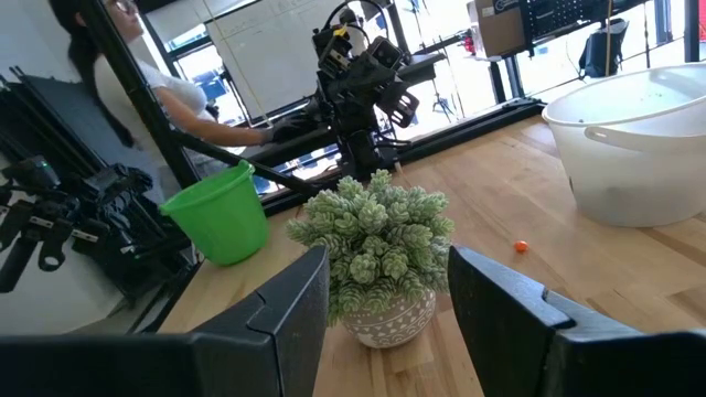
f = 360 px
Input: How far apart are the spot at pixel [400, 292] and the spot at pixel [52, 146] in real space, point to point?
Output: Straight line: 126.6 inches.
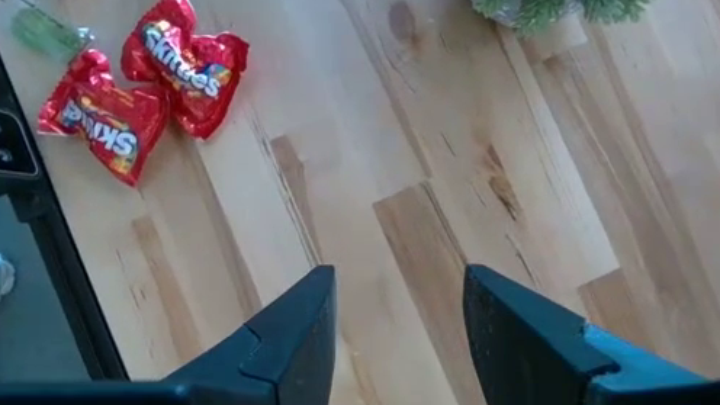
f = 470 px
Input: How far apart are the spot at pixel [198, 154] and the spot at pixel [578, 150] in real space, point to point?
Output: Straight line: 9.8 inches.
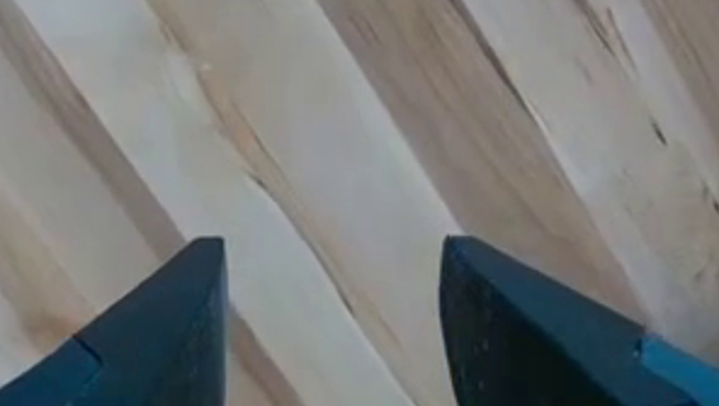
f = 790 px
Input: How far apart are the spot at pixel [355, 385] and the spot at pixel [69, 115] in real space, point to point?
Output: Straight line: 6.0 inches.
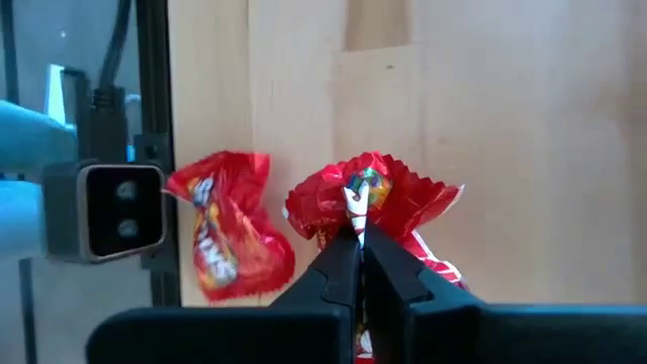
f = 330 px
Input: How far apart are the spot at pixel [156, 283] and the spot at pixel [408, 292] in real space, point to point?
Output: Straight line: 7.2 inches.
